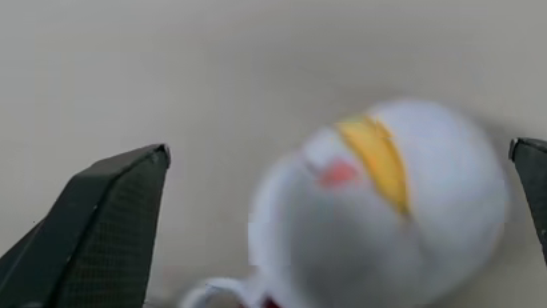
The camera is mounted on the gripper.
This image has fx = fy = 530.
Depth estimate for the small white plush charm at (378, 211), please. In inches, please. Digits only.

4.4

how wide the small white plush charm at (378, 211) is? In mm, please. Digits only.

60

